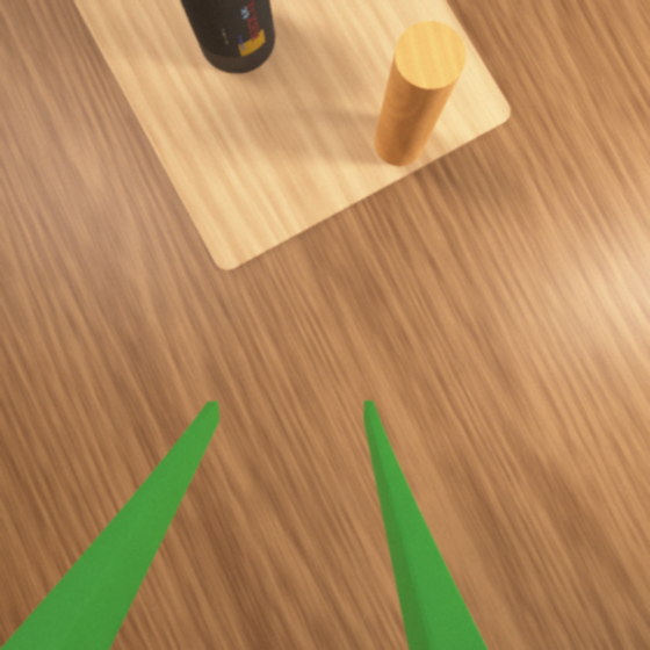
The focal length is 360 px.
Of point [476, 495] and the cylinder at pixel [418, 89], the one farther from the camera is point [476, 495].
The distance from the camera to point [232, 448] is 24.7 cm.
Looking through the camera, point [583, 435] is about 24.7 cm away.
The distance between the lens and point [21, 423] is 24.8 cm.
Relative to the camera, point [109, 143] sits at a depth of 26.0 cm.
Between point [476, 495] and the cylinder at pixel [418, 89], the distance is 24.9 cm.
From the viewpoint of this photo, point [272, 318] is 25.2 cm away.
